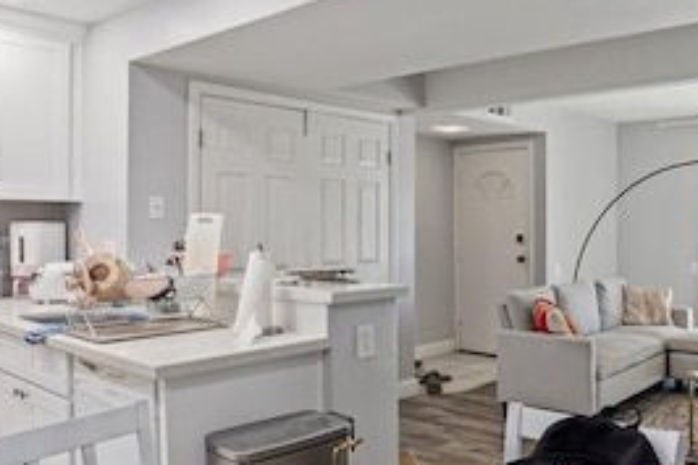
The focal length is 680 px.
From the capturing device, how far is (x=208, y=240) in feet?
9.81

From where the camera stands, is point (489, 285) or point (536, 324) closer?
point (536, 324)

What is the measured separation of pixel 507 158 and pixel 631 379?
269cm

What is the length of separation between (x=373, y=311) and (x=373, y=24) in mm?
1233

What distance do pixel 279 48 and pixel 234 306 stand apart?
129cm

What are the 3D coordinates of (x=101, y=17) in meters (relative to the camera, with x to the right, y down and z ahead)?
(-1.32, -1.20, 4.08)

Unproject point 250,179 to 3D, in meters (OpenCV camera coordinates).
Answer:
(-0.57, -0.33, 4.42)

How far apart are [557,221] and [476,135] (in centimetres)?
118

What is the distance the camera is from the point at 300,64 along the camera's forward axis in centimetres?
379

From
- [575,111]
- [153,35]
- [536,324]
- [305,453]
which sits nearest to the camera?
[305,453]

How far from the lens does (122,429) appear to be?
1642 millimetres

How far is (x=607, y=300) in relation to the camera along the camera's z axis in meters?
5.32

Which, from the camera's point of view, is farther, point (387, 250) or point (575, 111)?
point (575, 111)

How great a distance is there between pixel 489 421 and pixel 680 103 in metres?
3.52

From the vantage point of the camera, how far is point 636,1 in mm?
2524

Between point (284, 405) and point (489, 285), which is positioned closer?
point (284, 405)

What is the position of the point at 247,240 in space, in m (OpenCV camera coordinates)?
(-0.58, 0.05, 4.41)

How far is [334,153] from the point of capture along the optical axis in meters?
4.85

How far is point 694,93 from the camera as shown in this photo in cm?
531

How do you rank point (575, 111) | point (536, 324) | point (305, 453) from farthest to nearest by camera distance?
1. point (575, 111)
2. point (536, 324)
3. point (305, 453)

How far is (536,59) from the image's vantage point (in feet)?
14.1

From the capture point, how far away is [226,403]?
2.41m

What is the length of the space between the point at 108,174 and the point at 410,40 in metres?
1.90
